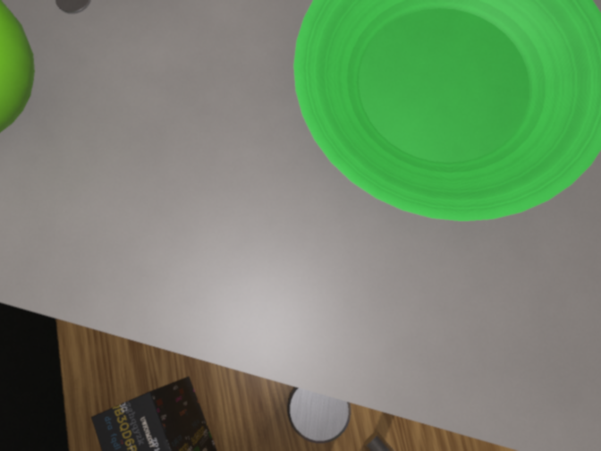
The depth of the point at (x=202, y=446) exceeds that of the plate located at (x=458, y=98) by 0.36 metres.
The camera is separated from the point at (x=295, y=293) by 0.25 metres.
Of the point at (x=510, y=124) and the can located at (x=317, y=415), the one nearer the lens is the point at (x=510, y=124).
